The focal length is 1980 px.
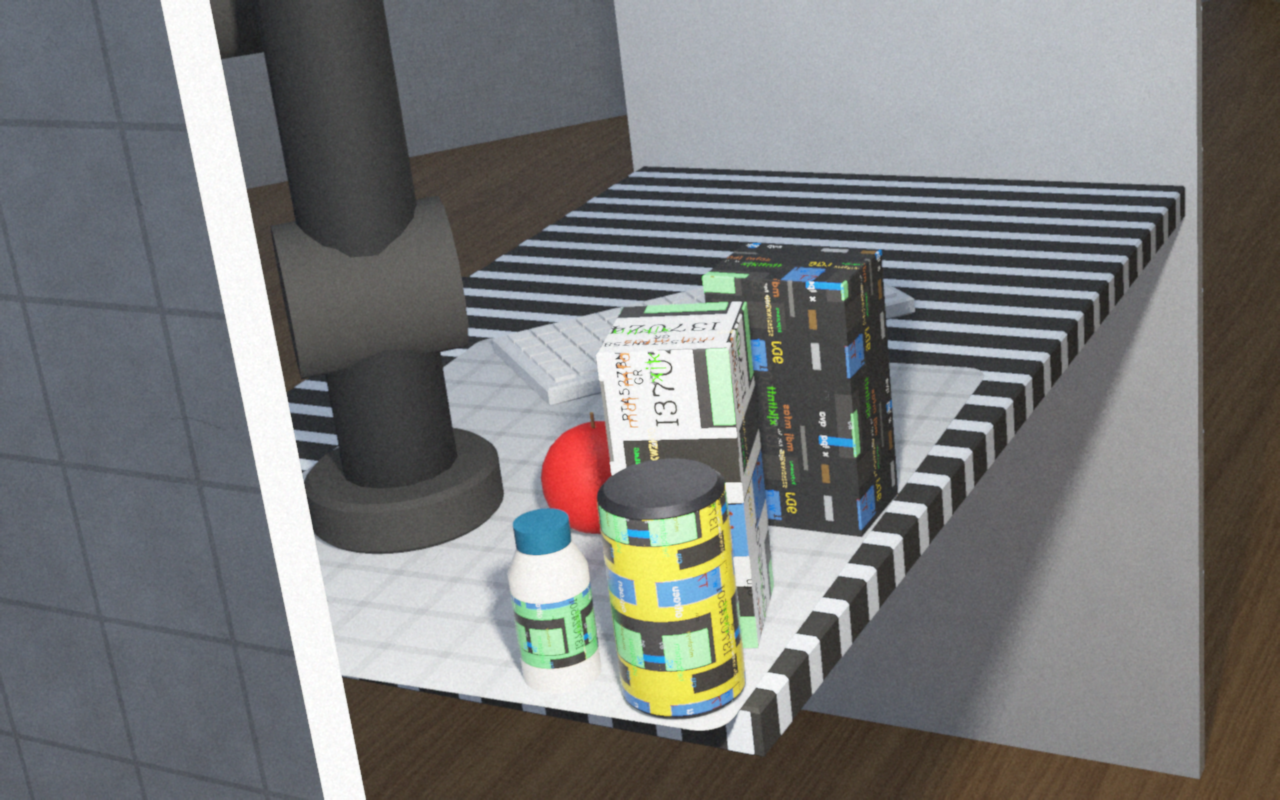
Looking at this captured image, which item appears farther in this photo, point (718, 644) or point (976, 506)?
point (976, 506)

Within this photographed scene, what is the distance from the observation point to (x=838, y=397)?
1.156 metres

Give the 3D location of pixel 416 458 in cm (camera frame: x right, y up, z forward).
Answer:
(-14.1, -3.7, 124.3)

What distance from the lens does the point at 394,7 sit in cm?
443.1

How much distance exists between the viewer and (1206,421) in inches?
108.09

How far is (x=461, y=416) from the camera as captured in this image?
1.435 metres

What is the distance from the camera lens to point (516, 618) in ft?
3.462

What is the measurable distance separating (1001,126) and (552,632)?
3.026 ft

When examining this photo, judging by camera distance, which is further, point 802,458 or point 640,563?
point 802,458

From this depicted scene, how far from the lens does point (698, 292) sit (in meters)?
1.575

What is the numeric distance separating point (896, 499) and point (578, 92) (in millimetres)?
3509

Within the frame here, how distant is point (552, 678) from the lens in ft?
3.465

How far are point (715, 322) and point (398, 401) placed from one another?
0.262m

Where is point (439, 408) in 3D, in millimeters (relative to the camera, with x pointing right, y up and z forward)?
(-127, -5, 1248)

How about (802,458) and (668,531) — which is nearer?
(668,531)

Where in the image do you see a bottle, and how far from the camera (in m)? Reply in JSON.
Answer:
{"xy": [552, 604], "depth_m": 1.039}

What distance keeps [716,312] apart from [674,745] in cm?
115.2

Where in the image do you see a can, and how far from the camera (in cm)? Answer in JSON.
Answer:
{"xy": [672, 587], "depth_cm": 98.7}

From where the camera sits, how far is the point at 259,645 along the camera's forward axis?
0.662 meters
